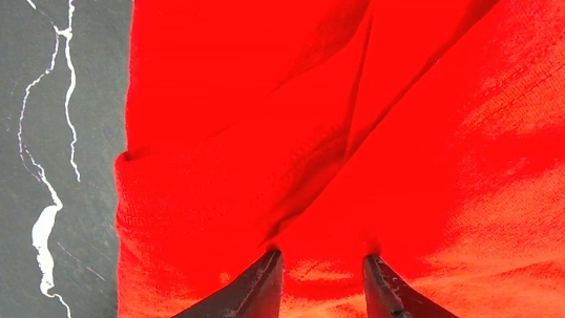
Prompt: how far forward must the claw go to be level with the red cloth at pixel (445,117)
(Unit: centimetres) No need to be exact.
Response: Projected onto the approach axis, the distance from the fingertips to the red cloth at pixel (445,117) comes to 1 cm.

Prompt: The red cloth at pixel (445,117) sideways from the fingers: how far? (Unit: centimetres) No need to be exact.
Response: Relative to the jaws, the side-to-side position of the red cloth at pixel (445,117) is 3 cm to the right.

